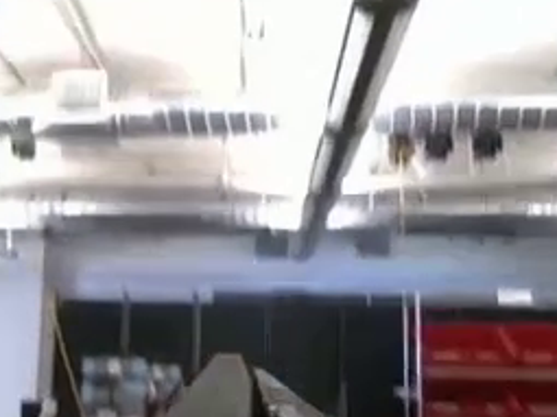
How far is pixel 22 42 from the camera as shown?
3479 mm

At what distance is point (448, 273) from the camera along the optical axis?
4.96 meters

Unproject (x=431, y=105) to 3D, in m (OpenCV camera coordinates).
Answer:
(0.785, -0.535, 3.966)

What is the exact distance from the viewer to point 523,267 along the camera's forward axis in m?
4.99

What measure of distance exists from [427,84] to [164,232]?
202.3cm

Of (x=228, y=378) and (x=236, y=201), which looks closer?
(x=228, y=378)

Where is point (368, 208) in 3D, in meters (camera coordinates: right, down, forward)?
(0.575, 0.008, 4.902)

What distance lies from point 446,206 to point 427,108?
1071 mm

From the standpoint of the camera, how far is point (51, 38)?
137.41 inches

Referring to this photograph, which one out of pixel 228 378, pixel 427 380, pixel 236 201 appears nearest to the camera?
pixel 228 378

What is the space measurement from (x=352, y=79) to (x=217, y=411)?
2940 mm

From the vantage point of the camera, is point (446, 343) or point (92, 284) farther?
point (92, 284)

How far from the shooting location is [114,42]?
3.55 m

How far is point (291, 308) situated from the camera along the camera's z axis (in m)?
4.45

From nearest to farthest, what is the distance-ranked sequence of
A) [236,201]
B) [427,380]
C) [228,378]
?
[228,378] < [427,380] < [236,201]

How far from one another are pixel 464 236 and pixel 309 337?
1446mm

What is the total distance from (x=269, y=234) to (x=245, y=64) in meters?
1.61

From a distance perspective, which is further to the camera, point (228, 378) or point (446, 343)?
point (446, 343)

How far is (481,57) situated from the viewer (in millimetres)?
3996

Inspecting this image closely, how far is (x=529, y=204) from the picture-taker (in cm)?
482.3

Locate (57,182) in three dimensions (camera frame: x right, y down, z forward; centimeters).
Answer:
(-150.6, -18.2, 469.1)

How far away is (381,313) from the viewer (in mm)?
4280

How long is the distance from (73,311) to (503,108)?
2685mm
